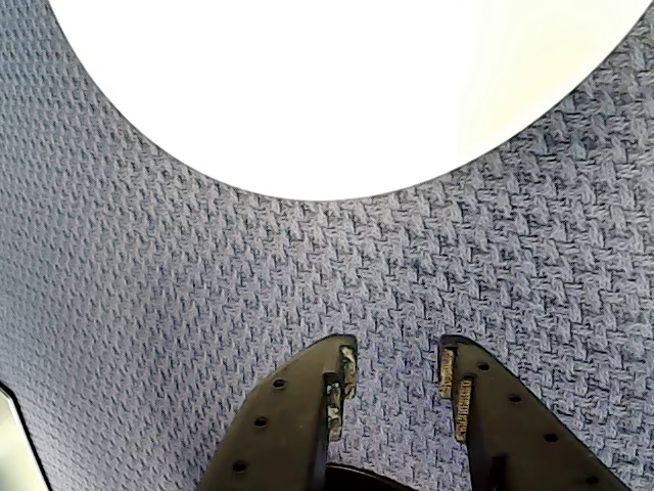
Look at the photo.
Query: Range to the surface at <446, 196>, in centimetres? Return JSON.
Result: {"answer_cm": 17}
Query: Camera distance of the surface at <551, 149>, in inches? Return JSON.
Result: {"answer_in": 6}
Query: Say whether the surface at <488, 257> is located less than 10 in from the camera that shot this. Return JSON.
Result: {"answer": true}
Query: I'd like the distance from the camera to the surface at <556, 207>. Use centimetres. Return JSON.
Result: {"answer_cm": 15}
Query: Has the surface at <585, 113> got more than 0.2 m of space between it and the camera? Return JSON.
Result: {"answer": false}
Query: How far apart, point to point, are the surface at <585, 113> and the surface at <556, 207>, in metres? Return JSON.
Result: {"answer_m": 0.03}
